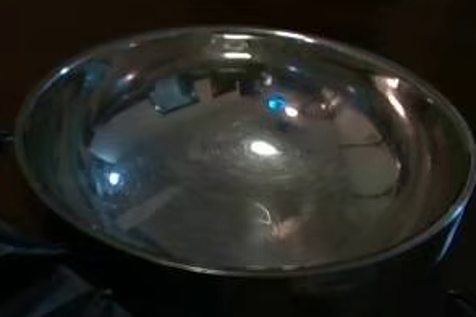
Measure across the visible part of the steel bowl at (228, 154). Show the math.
Real size ≈ 15.1 cm
Edges: (28, 102), (459, 215)
Size in the image = sqrt((459 - 28)^2 + (215 - 102)^2) = 446 px
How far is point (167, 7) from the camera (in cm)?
45.5
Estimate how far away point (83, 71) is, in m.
0.259
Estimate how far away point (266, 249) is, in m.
0.226
